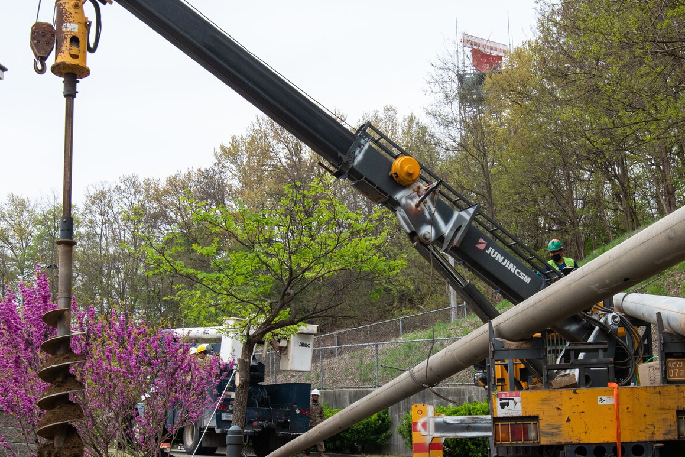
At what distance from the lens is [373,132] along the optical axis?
10.1 m

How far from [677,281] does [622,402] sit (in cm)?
1616

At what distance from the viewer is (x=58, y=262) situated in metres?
8.36

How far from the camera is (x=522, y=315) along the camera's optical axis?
28.3ft

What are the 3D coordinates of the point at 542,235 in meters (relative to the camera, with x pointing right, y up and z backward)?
(8.55, -0.30, -37.69)

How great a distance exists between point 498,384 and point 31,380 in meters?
5.30

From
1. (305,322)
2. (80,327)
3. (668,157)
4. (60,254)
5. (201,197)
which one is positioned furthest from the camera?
(201,197)

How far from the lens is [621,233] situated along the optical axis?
36112mm

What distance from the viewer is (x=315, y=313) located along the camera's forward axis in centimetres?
1430

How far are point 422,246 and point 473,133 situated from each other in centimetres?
2585

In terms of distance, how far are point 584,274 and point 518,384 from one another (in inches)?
100

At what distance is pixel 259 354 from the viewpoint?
106 ft

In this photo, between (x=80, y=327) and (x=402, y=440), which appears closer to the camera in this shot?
(x=80, y=327)

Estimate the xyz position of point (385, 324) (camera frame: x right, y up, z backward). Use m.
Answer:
(1.57, -3.52, -31.71)

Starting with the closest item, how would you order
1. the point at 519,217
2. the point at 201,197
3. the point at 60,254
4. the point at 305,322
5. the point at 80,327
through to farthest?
the point at 60,254 < the point at 80,327 < the point at 305,322 < the point at 519,217 < the point at 201,197

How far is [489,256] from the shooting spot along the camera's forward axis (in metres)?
9.71

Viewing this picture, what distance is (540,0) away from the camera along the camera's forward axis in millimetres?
16180

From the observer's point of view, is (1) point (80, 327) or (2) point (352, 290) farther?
(2) point (352, 290)

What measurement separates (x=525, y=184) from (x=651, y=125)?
1942 cm

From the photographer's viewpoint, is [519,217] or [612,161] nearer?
[612,161]

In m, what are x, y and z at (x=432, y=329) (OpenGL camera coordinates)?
(2.77, -3.09, -26.74)

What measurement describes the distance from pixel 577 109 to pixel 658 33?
16.9ft

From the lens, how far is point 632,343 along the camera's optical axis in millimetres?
9505
